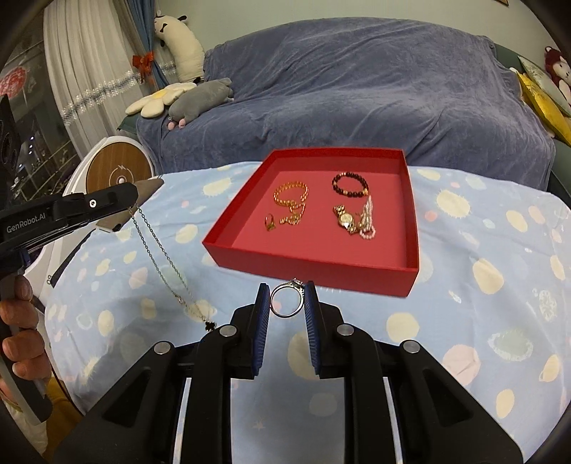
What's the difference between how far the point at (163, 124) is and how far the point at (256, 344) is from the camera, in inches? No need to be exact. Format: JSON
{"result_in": 38}

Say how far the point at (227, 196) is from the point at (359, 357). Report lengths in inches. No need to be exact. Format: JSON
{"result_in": 15}

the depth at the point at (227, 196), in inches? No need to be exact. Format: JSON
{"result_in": 16}

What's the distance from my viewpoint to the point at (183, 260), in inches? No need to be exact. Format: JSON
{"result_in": 12}

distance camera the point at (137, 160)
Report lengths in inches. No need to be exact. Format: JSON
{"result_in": 40}

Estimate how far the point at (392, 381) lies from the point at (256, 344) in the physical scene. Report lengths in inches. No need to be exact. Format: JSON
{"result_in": 2}

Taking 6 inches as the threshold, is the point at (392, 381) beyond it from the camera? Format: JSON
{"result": false}

